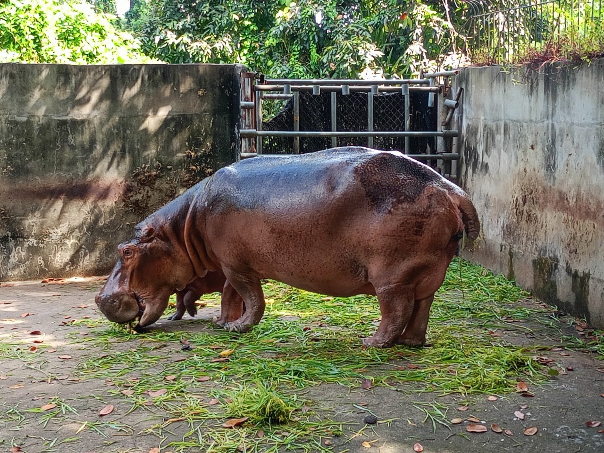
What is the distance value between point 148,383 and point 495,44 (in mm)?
5913

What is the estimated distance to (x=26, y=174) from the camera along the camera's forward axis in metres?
8.20

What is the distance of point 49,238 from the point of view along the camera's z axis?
833 cm

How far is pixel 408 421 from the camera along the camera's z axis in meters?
4.05

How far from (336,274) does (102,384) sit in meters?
1.67

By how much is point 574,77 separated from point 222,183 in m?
3.18

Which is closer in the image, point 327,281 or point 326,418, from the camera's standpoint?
point 326,418

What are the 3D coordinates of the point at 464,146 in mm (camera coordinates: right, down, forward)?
(1887, -937, 8891)

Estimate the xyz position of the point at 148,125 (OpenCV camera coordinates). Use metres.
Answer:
(-1.68, -1.10, 8.35)

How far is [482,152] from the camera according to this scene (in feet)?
27.7

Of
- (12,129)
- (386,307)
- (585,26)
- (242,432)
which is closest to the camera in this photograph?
(242,432)

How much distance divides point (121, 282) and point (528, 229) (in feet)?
12.8

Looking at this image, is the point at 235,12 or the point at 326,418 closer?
the point at 326,418

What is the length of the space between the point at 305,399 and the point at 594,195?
10.4 feet

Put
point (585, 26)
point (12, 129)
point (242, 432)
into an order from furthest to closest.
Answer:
point (12, 129) > point (585, 26) > point (242, 432)

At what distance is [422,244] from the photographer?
4926 millimetres

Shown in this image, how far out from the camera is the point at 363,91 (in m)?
8.88

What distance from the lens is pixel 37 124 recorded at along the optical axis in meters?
8.18

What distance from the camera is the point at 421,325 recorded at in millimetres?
5234

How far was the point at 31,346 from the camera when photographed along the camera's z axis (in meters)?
5.69

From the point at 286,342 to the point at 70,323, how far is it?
1.98m

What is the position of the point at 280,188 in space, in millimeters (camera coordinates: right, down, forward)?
(-151, -270, 5363)

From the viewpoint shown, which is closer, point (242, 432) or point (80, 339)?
point (242, 432)
